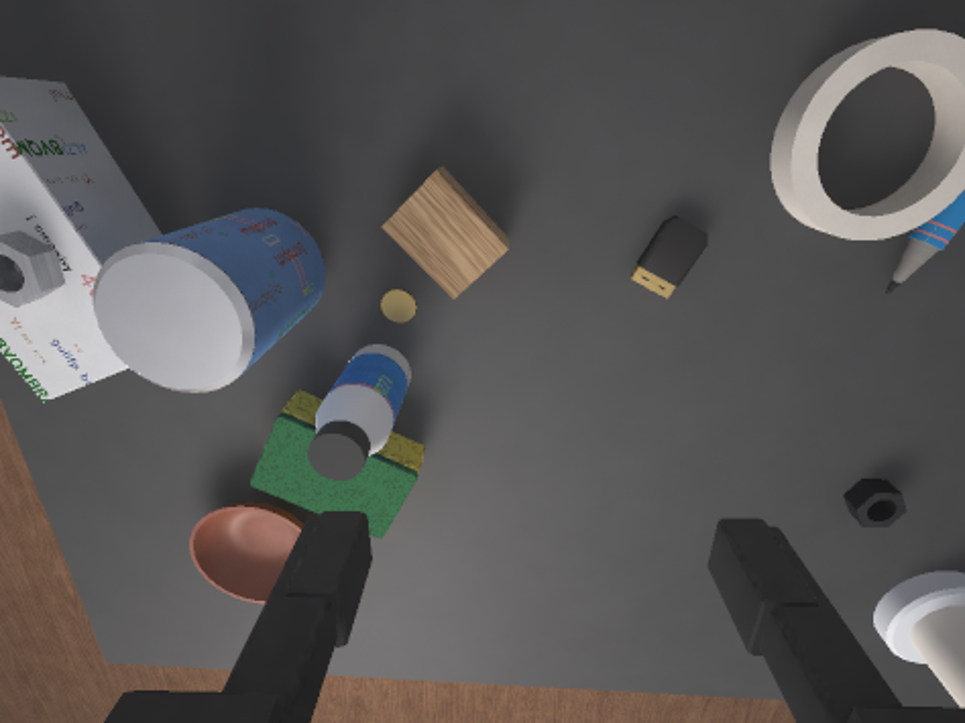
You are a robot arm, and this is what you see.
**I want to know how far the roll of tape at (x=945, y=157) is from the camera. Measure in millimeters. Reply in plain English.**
Along the camera's viewing axis, the roll of tape at (x=945, y=157) is 283 mm out.

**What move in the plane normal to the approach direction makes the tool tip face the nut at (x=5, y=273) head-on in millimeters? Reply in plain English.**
To aim the arm at the nut at (x=5, y=273), jog it 272 mm left and 12 mm up.

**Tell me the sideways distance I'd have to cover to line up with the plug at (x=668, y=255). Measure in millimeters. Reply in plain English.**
To be in line with the plug at (x=668, y=255), the fingertips should slide 94 mm right.

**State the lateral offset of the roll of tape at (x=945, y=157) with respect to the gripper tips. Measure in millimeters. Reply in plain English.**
The off-center distance of the roll of tape at (x=945, y=157) from the gripper centerline is 236 mm right.

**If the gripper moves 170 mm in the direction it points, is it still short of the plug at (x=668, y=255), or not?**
Yes

